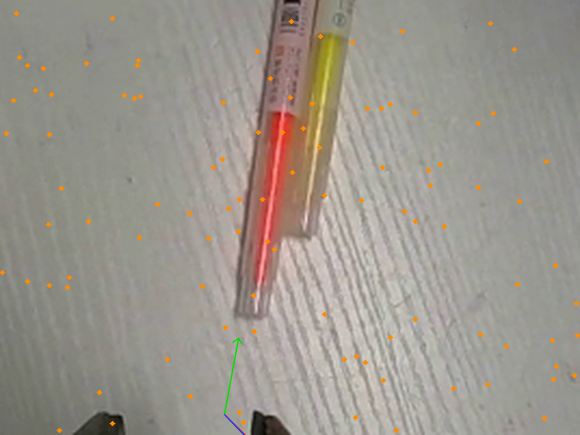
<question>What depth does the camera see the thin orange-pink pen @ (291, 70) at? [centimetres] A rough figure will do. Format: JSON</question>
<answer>{"answer_cm": 23}</answer>
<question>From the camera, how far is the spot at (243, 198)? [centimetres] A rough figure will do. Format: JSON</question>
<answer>{"answer_cm": 23}</answer>
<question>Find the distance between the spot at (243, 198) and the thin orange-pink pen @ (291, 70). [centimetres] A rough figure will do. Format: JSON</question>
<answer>{"answer_cm": 4}</answer>
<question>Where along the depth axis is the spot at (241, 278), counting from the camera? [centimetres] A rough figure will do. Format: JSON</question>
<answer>{"answer_cm": 23}</answer>
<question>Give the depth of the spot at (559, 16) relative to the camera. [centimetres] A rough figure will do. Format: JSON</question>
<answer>{"answer_cm": 25}</answer>
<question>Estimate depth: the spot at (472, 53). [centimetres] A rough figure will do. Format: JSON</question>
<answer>{"answer_cm": 25}</answer>
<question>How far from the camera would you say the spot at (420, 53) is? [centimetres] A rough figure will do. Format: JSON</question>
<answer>{"answer_cm": 25}</answer>
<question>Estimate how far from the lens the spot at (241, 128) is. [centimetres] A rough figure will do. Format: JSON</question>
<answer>{"answer_cm": 24}</answer>
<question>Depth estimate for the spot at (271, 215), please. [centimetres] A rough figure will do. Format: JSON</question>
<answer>{"answer_cm": 23}</answer>
